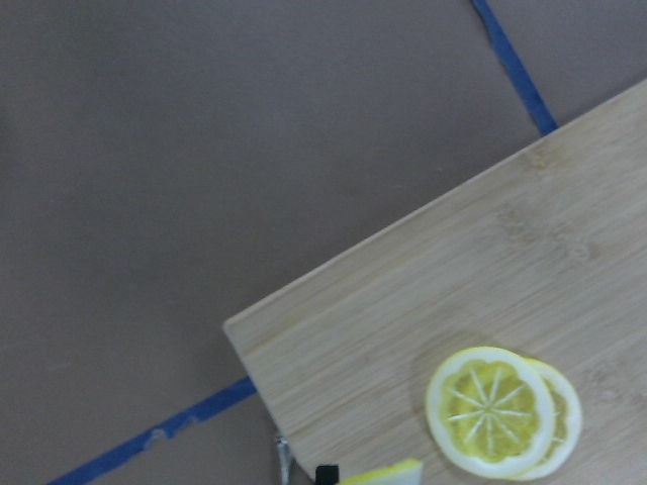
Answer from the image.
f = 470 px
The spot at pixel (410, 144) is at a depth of 25.9 cm.
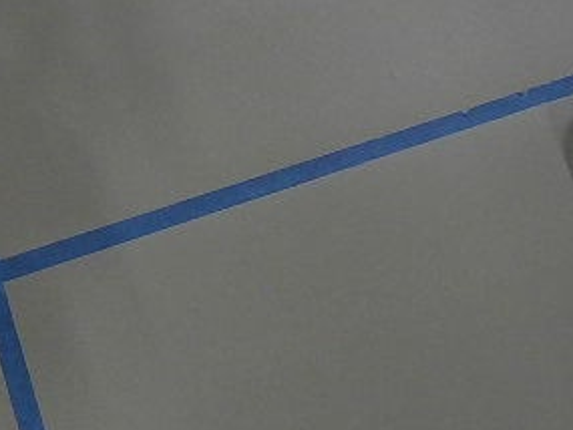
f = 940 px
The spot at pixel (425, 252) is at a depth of 44.8 cm.
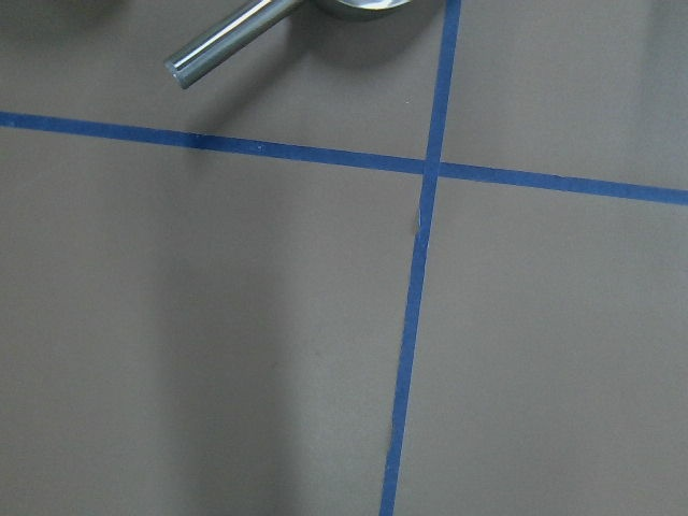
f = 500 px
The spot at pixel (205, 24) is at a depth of 33.1 cm.
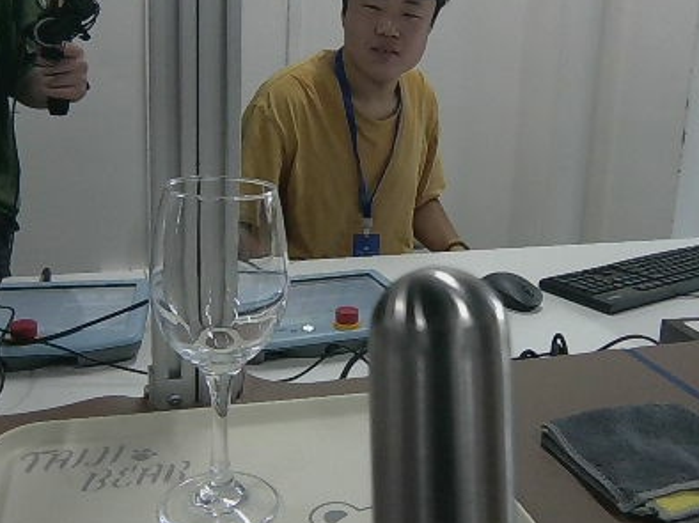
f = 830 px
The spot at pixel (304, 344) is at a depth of 98.0 cm.
